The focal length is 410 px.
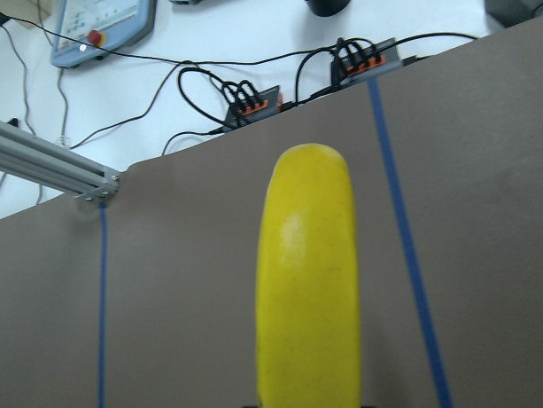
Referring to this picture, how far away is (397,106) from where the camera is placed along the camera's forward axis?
1.349 ft

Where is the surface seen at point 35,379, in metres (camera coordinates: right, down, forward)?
(-0.341, 0.254, 0.589)

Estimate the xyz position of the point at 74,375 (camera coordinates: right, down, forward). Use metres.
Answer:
(-0.265, 0.231, 0.549)

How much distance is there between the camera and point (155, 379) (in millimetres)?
477

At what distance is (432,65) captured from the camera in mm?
403

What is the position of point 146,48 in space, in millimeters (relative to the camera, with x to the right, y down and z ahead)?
(-256, -319, 841)

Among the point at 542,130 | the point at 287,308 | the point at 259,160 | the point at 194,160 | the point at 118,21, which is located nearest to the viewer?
the point at 287,308

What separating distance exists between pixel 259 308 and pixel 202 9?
782mm

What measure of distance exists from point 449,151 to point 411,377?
201mm

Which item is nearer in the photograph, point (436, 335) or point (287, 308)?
point (287, 308)

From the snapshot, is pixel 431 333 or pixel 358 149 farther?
pixel 358 149

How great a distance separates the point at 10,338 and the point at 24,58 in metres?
0.833

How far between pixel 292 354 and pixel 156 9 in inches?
35.66

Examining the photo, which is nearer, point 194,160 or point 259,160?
point 259,160

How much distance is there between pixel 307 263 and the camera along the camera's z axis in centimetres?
11.7

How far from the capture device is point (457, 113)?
37.8cm

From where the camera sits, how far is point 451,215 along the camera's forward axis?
35.8cm

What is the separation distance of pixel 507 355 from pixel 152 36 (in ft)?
2.686

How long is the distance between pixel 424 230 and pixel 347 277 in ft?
0.897

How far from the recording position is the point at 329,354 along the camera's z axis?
0.111m

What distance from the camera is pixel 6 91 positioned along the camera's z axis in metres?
1.147

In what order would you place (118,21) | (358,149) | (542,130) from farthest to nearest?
(118,21), (358,149), (542,130)

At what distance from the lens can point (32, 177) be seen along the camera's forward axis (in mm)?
504
